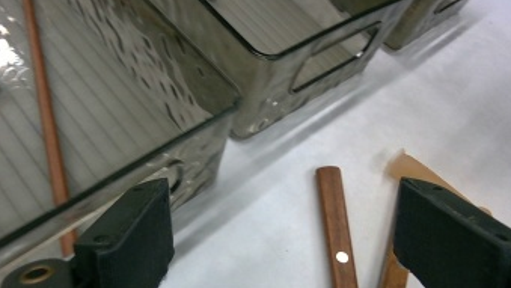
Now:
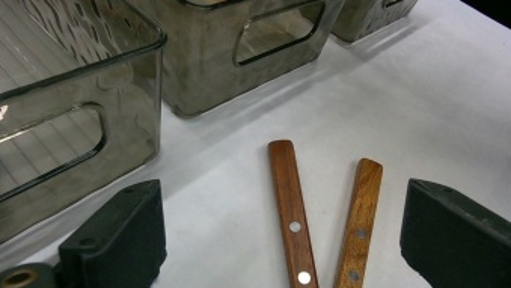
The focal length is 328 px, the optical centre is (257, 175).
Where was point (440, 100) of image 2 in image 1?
[485, 114]
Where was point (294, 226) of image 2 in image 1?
[341, 257]
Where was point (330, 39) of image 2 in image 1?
[379, 49]
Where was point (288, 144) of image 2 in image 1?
[336, 171]
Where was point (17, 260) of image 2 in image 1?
hidden
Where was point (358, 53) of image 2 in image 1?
[404, 61]
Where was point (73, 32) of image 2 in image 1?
[136, 58]
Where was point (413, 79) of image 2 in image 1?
[459, 90]
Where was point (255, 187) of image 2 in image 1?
[304, 213]
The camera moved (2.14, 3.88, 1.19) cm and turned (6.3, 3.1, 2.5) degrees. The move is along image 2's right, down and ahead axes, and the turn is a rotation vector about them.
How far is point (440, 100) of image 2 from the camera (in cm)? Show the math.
Same point in image 1: (485, 114)
Lens distortion: small
Without the rotation = (485, 114) rotated by (-6.3, -3.1, -2.5) degrees = (454, 143)
Shift in y = 143 - 100 = 43 px
Pixels from centre = 143 - 175 = -32 px
Depth = (focal length · move down - pixels from centre · move ahead) / shift = (328 · 3.88 - (-32) · 1.19) / 43 = (1272.64 - (-38.08)) / 43 = 1310.72 / 43 = 30.5 cm
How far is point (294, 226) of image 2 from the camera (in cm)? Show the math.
Same point in image 1: (341, 257)
Lens distortion: small
Without the rotation = (341, 257) rotated by (-6.3, -3.1, -2.5) degrees = (329, 292)
Shift in y = 292 - 226 = 66 px
Pixels from centre = 292 - 175 = 117 px
Depth = (focal length · move down - pixels from centre · move ahead) / shift = (328 · 3.88 - 117 · 1.19) / 66 = (1272.64 - 139.23) / 66 = 1133.41 / 66 = 17.2 cm
